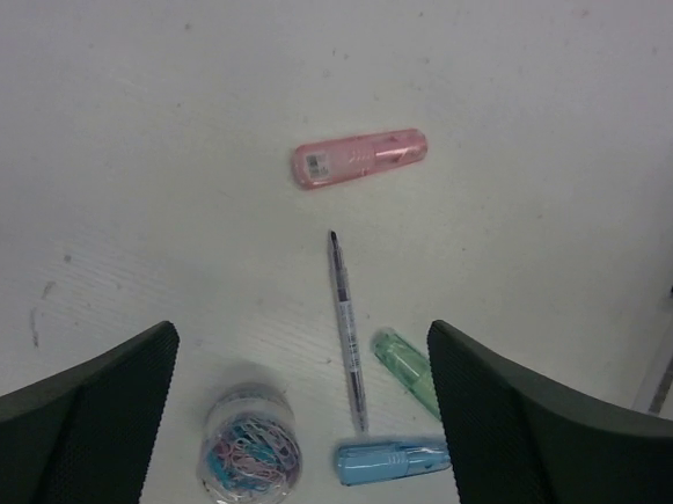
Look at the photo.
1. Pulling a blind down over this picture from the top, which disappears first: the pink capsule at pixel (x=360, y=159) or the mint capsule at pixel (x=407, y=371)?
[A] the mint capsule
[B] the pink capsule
[B]
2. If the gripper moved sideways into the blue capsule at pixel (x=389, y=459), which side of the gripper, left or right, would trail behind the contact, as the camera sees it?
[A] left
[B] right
[A]
